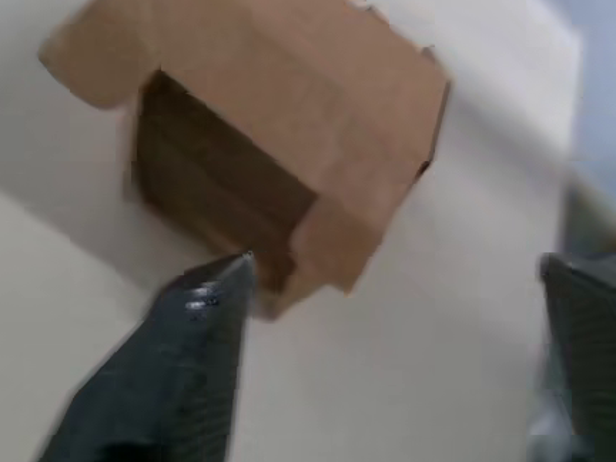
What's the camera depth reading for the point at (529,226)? 30.4 cm
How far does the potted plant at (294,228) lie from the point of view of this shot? potted plant not found
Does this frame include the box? yep
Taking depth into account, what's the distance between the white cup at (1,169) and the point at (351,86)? white cup not found
